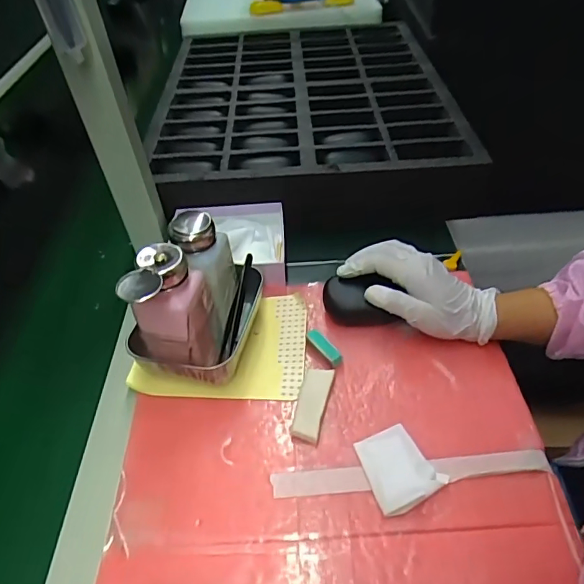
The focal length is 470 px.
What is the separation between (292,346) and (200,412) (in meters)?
0.107

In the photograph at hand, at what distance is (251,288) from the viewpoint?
1.611 feet

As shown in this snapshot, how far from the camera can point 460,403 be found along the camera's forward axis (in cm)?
41.9

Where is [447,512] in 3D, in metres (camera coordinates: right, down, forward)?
(0.116, 0.165, 0.355)

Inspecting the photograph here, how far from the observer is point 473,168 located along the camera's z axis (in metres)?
0.570

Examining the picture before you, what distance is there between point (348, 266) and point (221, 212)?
191 millimetres

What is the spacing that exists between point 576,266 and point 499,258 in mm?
741

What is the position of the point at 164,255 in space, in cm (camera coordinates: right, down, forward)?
(-9.9, -2.9, 36.6)

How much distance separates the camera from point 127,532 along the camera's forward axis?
1.151 feet

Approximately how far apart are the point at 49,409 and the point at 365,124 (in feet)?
1.964

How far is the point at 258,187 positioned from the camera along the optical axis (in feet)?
1.829

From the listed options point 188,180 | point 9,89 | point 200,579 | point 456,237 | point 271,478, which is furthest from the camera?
point 456,237

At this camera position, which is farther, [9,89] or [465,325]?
[9,89]

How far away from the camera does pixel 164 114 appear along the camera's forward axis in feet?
2.179

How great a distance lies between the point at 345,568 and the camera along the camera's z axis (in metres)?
0.331

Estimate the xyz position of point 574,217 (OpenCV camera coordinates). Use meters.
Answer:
(0.653, -0.172, 1.094)

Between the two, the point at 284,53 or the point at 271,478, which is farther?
the point at 284,53

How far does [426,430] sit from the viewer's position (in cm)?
40.1

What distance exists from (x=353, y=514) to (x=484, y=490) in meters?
0.103

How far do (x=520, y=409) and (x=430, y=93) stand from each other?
18.92 inches

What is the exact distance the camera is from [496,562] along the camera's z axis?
0.331m

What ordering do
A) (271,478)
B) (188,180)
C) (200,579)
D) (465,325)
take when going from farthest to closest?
(188,180), (465,325), (271,478), (200,579)
